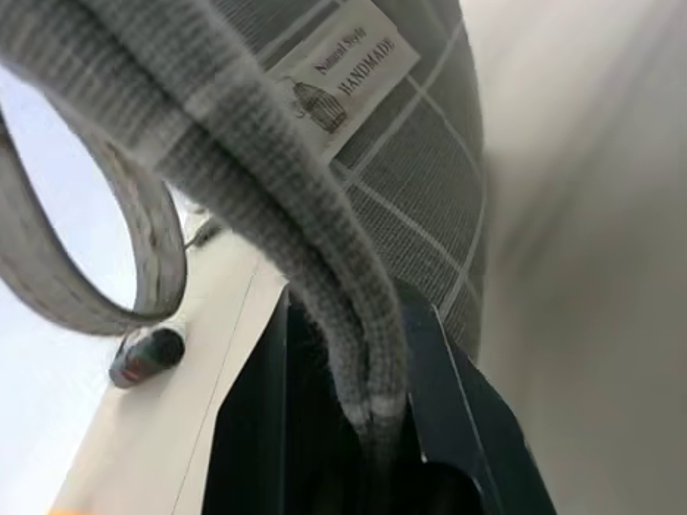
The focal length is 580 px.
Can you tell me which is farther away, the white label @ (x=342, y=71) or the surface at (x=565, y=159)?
The surface at (x=565, y=159) lies farther out.
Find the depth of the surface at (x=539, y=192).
21.4 cm.
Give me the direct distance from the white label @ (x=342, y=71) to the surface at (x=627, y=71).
That's roughly 13.8 cm.
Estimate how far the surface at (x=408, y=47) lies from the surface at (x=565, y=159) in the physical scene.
Best guess: 9.7 cm.
